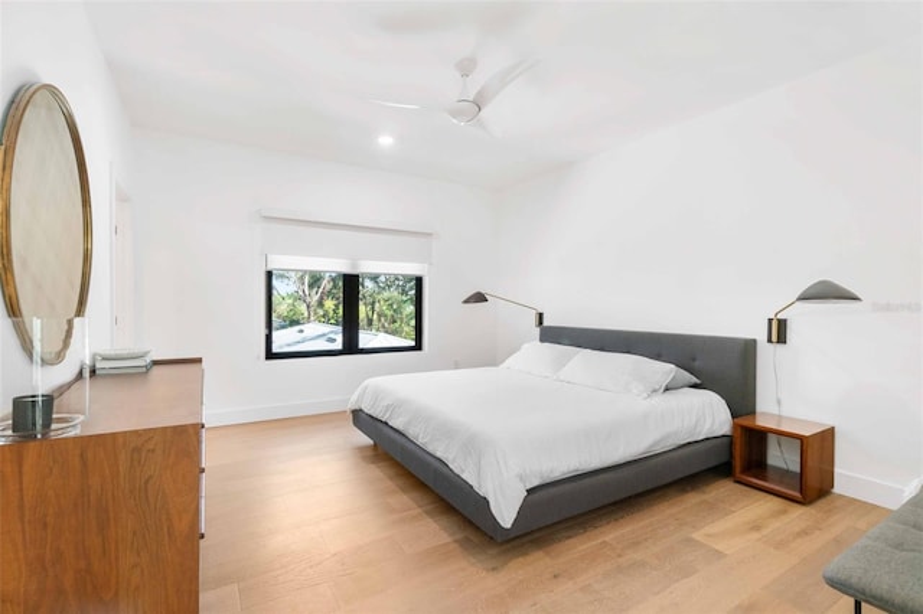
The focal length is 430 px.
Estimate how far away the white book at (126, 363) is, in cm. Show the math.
Endpoints: (94, 363), (150, 362)
Real span ~ 29.4 cm
Span in pixels = sqrt((150 - 94)**2 + (363 - 362)**2) = 56 px
Depth = focal length * real span / span in pixels = 430 * 29.4 / 56 = 225.8 cm
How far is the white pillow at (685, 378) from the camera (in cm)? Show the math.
Endpoints: (667, 383), (701, 383)
Real span ~ 25.4 cm
Span in pixels = 701 - 667 = 34 px
Depth = focal length * real span / span in pixels = 430 * 25.4 / 34 = 321.2 cm
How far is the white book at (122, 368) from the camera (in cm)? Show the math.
Endpoints: (93, 371), (151, 367)
Real span ~ 30.9 cm
Span in pixels = sqrt((151 - 93)**2 + (371 - 367)**2) = 58 px
Depth = focal length * real span / span in pixels = 430 * 30.9 / 58 = 229.1 cm
